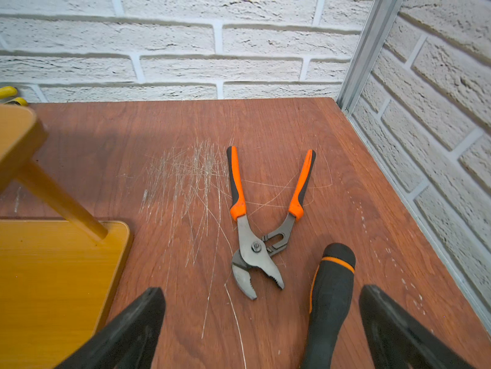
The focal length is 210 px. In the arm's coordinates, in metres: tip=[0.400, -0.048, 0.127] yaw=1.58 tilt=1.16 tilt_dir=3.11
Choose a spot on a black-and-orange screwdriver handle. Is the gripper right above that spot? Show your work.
Black-and-orange screwdriver handle: pixel (329, 297)
Where the gripper would land: (252, 331)
Offset right in the image ≈ 0.065 m
Offset up in the image ≈ 0.021 m
Image right, in the arm's axes = (cos(yaw), sin(yaw)) = (cos(1.58), sin(1.58)) = (-0.009, 1.000)
Image up, in the arm's axes = (-sin(yaw), cos(yaw)) = (-1.000, -0.009)
Move = offset right · image right + offset up · image up = 0.065 · (-0.009, 1.000) + 0.021 · (-1.000, -0.009) = (-0.022, 0.065) m
Goal = tip + move = (0.400, -0.048) + (-0.022, 0.065) = (0.378, 0.017) m
Distance to move = √((-0.022)² + 0.065²) = 0.069 m
Lined up (within 0.02 m)? 0.069 ≥ 0.02, so no
